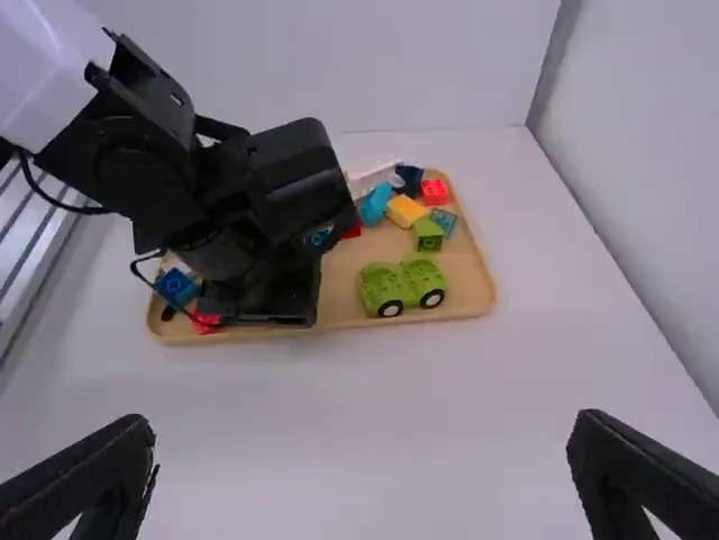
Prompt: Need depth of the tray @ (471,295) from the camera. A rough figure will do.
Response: It's about 20 in away.

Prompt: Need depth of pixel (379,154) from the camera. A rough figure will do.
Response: It's about 27 in away.

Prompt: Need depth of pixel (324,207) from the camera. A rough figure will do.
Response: It's about 11 in away.

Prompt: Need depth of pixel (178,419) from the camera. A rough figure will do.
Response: It's about 16 in away.

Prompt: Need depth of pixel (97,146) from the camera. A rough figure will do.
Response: It's about 8 in away.

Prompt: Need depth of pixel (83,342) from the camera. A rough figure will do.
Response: It's about 18 in away.

